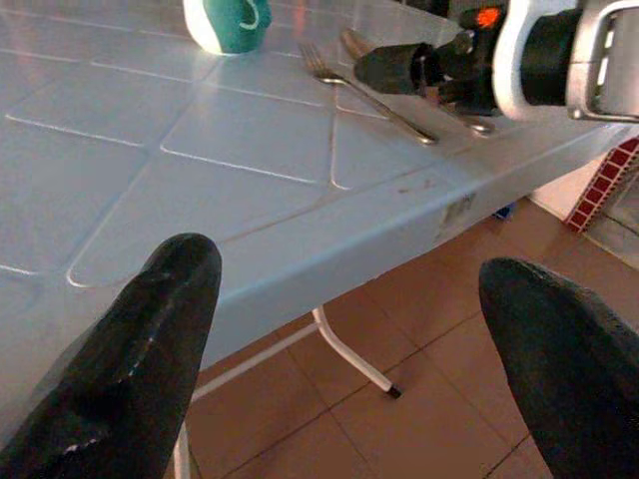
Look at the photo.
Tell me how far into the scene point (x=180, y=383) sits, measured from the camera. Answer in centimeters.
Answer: 7.5 centimeters.
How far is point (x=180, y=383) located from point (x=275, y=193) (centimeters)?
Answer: 14.8 centimeters.
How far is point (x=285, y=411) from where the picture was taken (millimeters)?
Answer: 855 millimeters.
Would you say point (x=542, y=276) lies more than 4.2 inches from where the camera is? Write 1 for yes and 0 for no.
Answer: 0
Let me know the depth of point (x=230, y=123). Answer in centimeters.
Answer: 26.9 centimeters.
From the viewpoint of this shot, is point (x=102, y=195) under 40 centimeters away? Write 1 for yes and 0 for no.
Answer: 1
